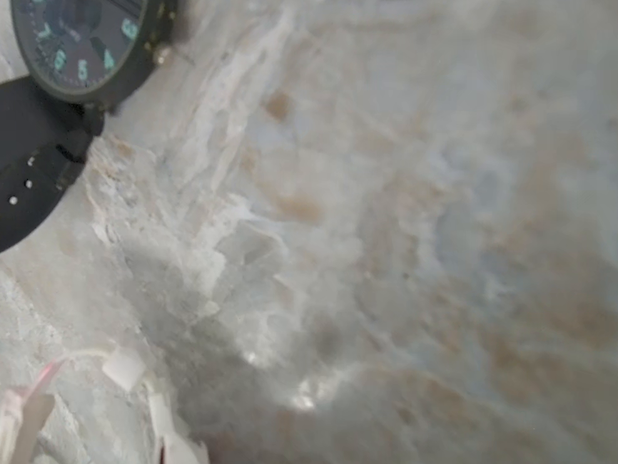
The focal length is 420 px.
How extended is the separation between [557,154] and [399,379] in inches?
1.51

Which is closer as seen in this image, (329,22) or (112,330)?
(329,22)

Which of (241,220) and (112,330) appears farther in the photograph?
(112,330)

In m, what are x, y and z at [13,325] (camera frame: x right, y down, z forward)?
(-0.103, 0.031, 0.126)

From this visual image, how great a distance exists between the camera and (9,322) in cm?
12.6

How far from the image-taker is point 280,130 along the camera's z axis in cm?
7.8

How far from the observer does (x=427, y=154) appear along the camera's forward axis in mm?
71

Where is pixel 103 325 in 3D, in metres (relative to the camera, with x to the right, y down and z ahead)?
(-0.057, 0.024, 0.106)

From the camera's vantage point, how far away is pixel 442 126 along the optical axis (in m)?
0.069

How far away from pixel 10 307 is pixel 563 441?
0.147 meters

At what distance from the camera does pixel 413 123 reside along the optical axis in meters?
0.071

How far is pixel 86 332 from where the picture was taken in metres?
0.109

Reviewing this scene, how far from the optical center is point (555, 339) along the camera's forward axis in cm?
6.9

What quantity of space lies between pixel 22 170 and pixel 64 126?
14 millimetres

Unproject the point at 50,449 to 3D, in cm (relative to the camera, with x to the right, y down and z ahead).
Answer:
(-9.3, 7.4, 13.0)

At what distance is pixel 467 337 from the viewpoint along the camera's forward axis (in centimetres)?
7.3

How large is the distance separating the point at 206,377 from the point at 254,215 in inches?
1.54

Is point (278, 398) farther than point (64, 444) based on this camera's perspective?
No

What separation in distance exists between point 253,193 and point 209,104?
0.019 meters

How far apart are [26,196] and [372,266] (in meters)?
0.079

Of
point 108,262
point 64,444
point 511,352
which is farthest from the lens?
point 64,444

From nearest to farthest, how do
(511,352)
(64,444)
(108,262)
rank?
1. (511,352)
2. (108,262)
3. (64,444)

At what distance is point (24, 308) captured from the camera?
12.1 centimetres
